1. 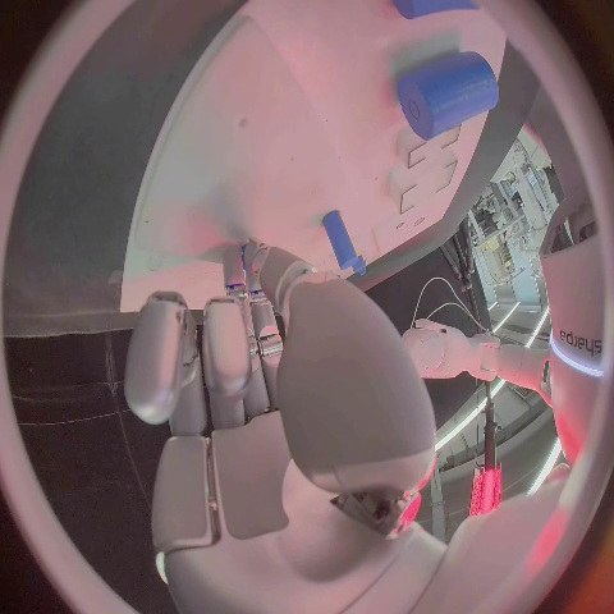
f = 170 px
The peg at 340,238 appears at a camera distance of 0.131 m.
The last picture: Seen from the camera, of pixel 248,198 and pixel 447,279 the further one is pixel 447,279.
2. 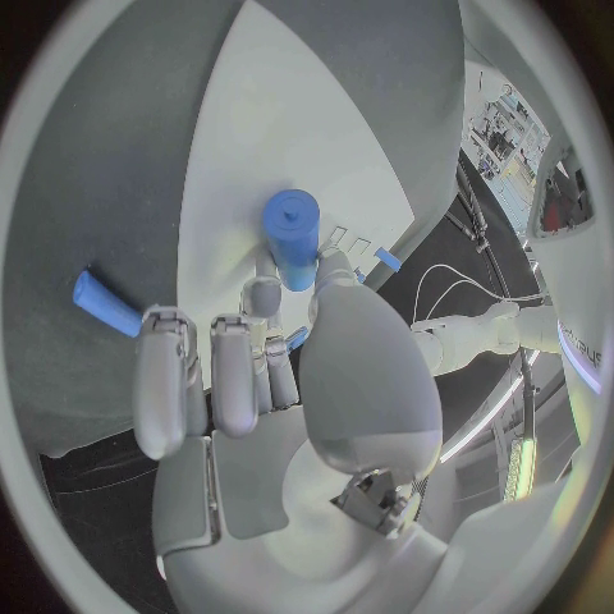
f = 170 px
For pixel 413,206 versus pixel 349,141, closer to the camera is pixel 349,141.
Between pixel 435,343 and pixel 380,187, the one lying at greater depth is pixel 435,343.
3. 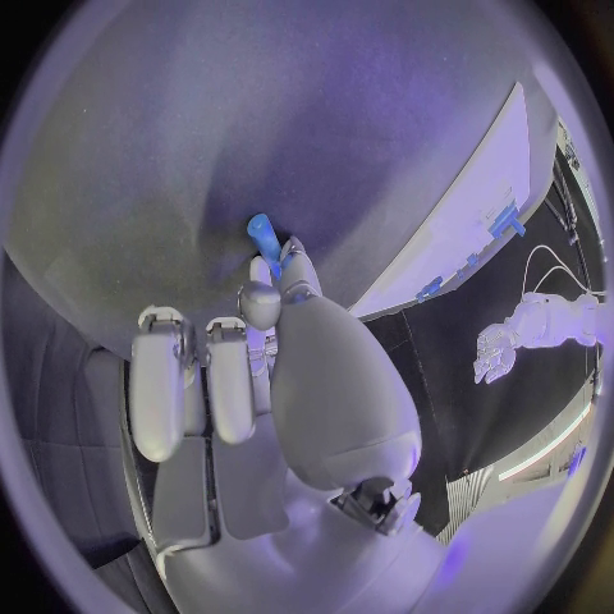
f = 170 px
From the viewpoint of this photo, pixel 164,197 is 0.067 m away.
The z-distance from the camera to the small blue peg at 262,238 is 0.099 m.
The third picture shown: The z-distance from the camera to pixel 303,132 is 0.069 m.
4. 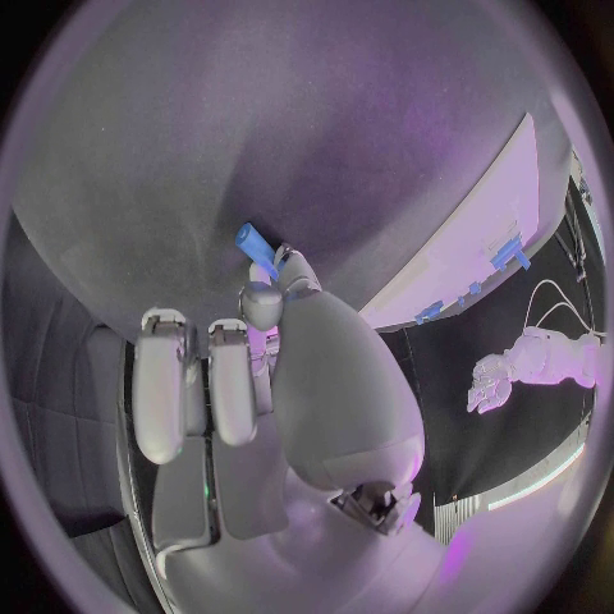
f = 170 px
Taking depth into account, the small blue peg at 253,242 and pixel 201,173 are 0.047 m apart.
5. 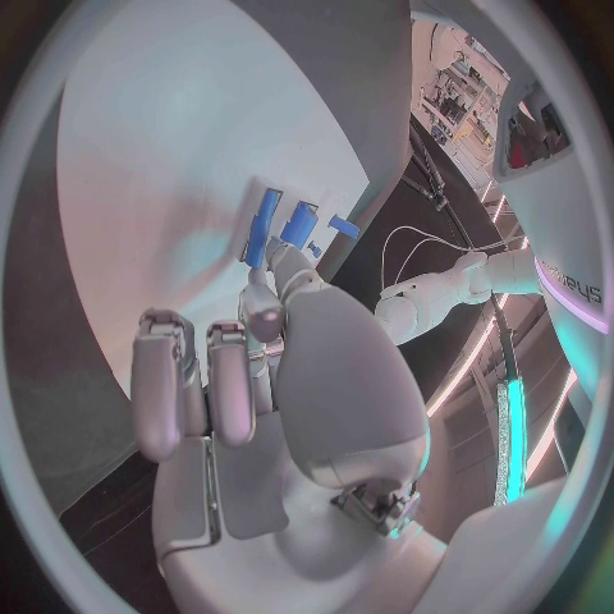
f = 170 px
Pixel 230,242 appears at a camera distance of 0.129 m.
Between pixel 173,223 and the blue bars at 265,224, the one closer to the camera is pixel 173,223.
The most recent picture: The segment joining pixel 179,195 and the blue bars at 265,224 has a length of 0.058 m.
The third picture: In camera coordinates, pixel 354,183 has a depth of 0.102 m.
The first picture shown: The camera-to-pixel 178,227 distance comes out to 0.096 m.
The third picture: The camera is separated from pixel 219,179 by 0.074 m.
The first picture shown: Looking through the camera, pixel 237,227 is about 0.125 m away.
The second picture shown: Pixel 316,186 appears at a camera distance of 0.110 m.
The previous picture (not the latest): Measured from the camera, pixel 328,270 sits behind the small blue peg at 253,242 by 0.064 m.
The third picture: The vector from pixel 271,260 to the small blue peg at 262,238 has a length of 0.019 m.
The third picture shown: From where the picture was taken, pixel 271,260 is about 0.116 m away.
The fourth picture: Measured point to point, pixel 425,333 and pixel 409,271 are 0.966 m apart.
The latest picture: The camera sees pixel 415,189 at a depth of 0.534 m.
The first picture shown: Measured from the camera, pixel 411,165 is 0.106 m away.
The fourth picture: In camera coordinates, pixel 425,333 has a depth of 0.902 m.
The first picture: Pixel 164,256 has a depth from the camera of 0.109 m.
